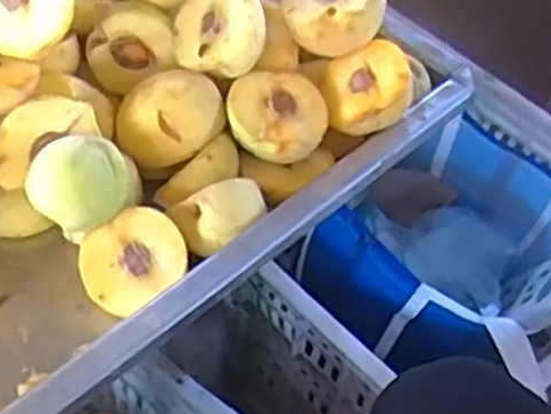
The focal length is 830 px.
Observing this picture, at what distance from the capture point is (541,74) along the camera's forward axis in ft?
5.750

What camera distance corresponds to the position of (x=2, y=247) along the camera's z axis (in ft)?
1.898

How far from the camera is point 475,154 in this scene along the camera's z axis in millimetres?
889

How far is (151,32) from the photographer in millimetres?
598

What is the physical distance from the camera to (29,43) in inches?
20.84

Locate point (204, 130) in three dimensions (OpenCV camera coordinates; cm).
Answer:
(-4.8, -5.2, 56.1)

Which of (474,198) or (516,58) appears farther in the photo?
(516,58)

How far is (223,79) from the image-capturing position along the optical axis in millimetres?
585

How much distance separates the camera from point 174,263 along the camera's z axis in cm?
52.1

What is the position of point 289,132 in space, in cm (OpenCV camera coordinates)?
(1.0, -5.0, 56.3)

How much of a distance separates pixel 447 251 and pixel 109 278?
1.520 feet

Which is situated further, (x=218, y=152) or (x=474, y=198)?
(x=474, y=198)

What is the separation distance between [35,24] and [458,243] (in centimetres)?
51.5

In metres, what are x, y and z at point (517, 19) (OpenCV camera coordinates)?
(0.492, -0.381, 1.721)

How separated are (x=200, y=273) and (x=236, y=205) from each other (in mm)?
56

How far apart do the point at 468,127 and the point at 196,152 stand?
0.403m

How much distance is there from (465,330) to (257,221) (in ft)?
0.872

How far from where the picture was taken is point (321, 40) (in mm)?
579

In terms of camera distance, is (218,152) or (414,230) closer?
(218,152)

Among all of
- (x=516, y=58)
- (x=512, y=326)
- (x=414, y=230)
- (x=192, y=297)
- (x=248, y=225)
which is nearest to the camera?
(x=192, y=297)

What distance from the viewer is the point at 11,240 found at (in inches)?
22.77

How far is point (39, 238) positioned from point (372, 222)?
1.388ft

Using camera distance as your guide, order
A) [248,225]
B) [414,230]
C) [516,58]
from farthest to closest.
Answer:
[516,58], [414,230], [248,225]
